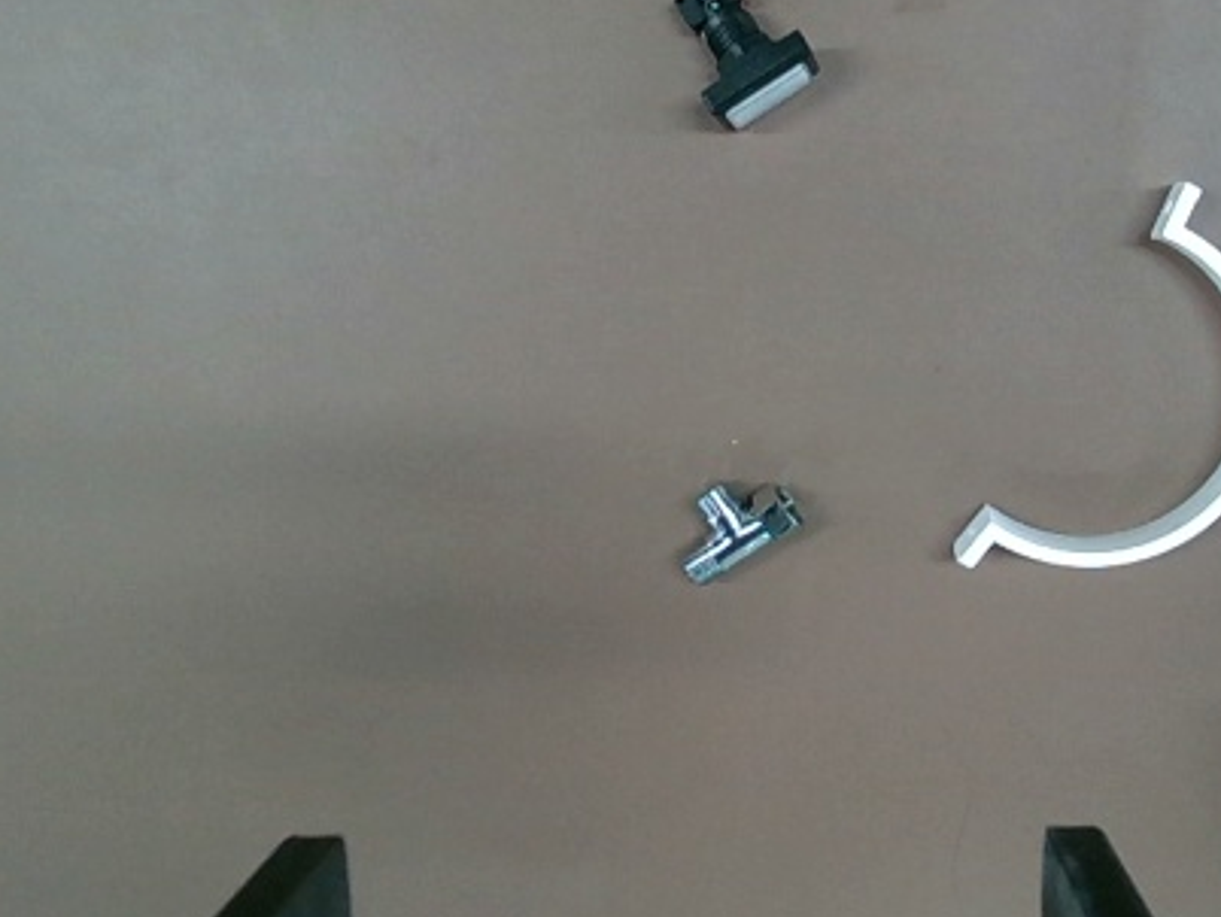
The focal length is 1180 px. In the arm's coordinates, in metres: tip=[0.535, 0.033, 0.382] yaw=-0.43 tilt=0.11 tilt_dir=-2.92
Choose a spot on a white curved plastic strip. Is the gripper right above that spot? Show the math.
White curved plastic strip: at (1198, 514)
Going straight down, the gripper lands at: (830, 417)
Gap right in the image: about 0.164 m
Gap up in the image: about -0.041 m
Image right, in the arm's axes = (cos(yaw), sin(yaw)) = (cos(-0.43), sin(-0.43)) = (0.909, -0.417)
Image up, in the arm's axes = (-sin(yaw), cos(yaw)) = (0.417, 0.909)
Move = gap right * image right + gap up * image up = 0.164 * (0.909, -0.417) + (-0.041) * (0.417, 0.909) = (0.132, -0.106) m
Goal = tip + move = (0.535, 0.033) + (0.132, -0.106) = (0.667, -0.073) m
Length of the move = sqrt(0.132^2 + (-0.106)^2) = 0.169 m
Lined up (within 0.02 m)? 0.169 >= 0.02, so no
